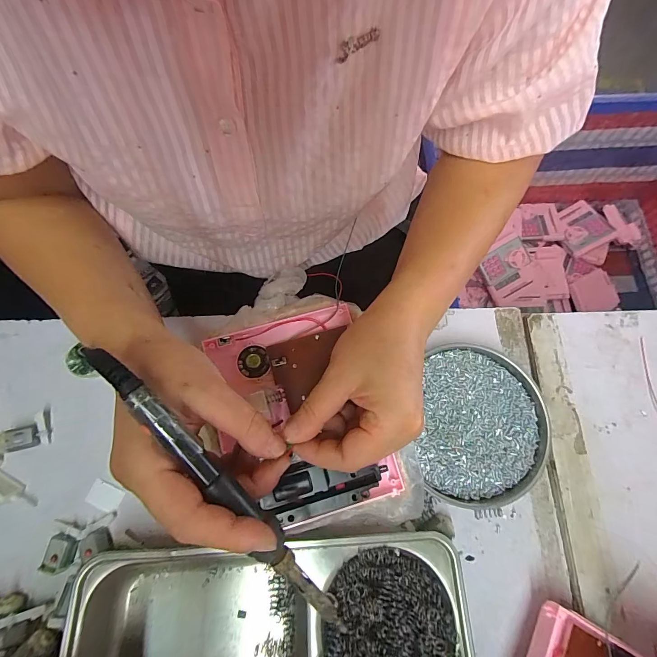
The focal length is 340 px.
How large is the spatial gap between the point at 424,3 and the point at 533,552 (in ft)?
1.317

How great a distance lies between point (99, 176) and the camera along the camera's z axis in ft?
0.708

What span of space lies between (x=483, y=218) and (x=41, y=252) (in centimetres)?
34.1

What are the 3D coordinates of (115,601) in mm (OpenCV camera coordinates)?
(-162, 208, 262)

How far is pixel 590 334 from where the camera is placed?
1.122 feet

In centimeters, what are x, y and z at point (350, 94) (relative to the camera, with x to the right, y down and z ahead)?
(1.4, -14.9, 21.8)

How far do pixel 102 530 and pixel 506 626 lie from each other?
34.2 cm

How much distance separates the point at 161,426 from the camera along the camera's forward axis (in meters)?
0.173

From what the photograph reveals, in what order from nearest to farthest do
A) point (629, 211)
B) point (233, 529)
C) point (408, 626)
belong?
1. point (233, 529)
2. point (408, 626)
3. point (629, 211)

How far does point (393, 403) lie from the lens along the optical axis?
0.202 m

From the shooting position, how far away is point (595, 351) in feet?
1.110

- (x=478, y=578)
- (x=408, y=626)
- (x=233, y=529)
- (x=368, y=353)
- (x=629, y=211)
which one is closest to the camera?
(x=233, y=529)

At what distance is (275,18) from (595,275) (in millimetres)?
1186

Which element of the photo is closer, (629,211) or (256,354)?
(256,354)

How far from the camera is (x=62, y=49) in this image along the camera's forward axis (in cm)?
16.3

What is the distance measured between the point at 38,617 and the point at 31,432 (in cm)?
14.3

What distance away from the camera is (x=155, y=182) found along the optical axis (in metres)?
0.229

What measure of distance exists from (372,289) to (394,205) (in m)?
0.104

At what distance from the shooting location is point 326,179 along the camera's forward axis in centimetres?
26.0

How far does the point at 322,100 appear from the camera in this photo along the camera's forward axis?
208 mm

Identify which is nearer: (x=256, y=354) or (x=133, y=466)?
(x=133, y=466)

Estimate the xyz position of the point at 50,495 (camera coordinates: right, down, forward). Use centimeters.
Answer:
(-24.6, 14.8, 30.4)
